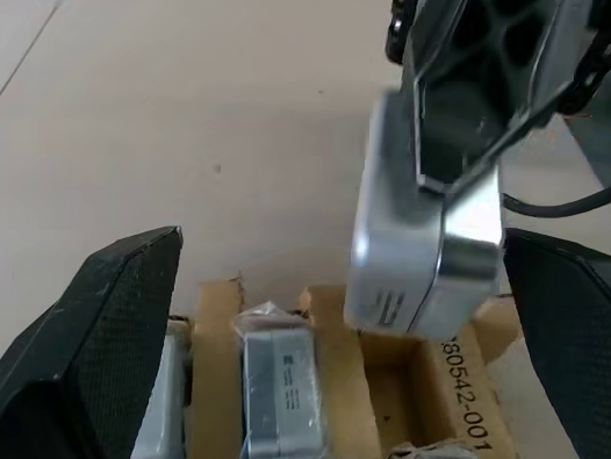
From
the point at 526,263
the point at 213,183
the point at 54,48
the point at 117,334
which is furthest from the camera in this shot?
the point at 54,48

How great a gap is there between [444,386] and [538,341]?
84 mm

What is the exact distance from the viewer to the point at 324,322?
0.17 meters

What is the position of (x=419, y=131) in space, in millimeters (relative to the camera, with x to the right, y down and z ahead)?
(20, -17, 78)

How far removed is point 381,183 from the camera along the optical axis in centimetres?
8.4

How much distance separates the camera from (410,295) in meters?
0.09

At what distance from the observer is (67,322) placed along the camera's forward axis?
6.2cm

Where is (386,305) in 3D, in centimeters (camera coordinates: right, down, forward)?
(1.6, 1.5, 9.0)

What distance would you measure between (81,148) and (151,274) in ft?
0.68

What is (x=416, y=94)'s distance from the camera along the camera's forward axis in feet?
0.26

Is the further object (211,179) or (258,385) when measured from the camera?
(211,179)

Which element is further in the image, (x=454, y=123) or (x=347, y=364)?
(x=347, y=364)

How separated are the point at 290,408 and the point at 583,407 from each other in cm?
9.0

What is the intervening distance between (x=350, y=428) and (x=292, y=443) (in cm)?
2.2

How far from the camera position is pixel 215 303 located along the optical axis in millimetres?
172

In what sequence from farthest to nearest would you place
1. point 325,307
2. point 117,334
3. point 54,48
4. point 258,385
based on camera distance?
point 54,48 → point 325,307 → point 258,385 → point 117,334

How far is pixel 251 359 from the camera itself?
152mm

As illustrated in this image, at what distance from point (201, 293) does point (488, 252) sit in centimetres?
12.1

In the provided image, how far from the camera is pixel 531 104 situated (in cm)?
7.6

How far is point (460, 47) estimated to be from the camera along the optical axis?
7.7cm

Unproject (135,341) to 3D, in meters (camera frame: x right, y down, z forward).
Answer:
(-0.028, 0.018, 0.074)

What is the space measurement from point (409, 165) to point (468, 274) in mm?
22

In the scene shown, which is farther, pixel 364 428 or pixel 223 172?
pixel 223 172
